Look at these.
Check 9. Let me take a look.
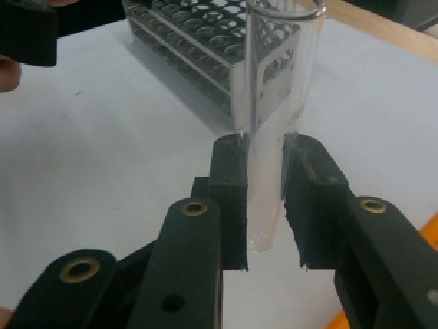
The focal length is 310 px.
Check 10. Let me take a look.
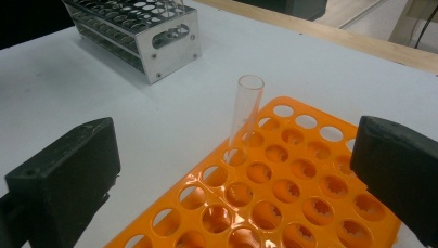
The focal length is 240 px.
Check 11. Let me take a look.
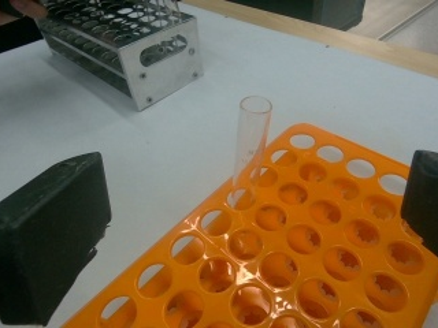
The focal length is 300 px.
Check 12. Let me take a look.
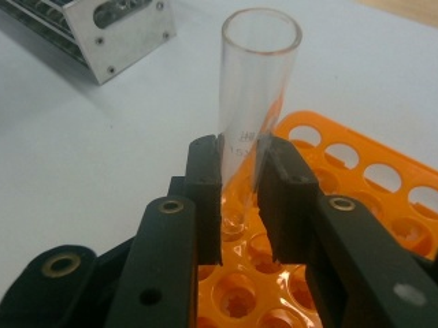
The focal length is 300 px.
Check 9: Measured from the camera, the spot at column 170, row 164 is 28.9cm away.
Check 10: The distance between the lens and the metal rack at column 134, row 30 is 29.4cm.
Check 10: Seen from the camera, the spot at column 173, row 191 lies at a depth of 16.2cm.
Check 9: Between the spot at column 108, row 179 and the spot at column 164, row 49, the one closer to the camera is the spot at column 108, row 179.
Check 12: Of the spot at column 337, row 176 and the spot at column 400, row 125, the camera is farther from the spot at column 400, row 125.
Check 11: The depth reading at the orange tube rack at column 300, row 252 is 15.6cm.
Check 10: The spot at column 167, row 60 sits 33.7cm from the camera.
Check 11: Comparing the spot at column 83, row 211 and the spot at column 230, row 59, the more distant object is the spot at column 230, row 59.
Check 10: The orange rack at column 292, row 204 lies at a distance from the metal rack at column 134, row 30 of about 26.9cm.
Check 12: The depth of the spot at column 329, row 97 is 24.9cm.
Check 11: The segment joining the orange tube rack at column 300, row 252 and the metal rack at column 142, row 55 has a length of 26.7cm.
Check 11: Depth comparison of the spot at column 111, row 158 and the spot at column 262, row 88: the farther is the spot at column 262, row 88.
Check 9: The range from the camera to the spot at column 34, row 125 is 34.0cm.
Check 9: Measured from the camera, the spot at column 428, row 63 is 36.1cm away.
